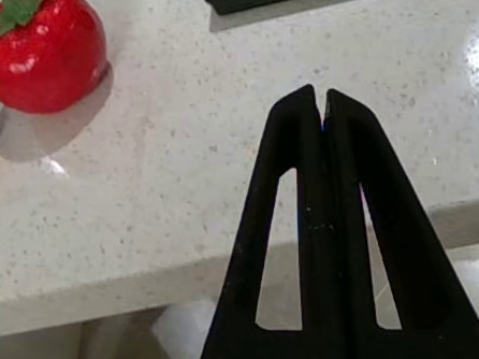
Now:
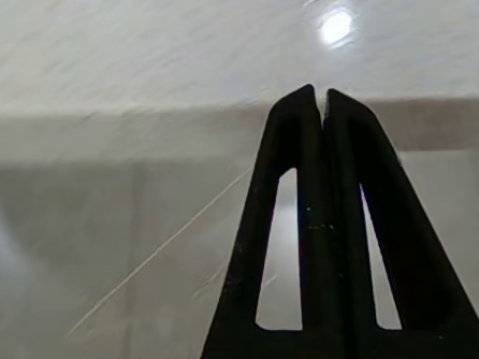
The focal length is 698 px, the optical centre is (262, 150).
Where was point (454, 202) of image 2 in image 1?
out of view
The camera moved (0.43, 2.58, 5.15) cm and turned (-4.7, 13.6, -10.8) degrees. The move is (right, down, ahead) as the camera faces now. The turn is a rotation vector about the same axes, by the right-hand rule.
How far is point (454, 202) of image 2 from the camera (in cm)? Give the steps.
Match in image 1: out of view, so can't triangulate
Estimated depth ≈ 123.8 cm
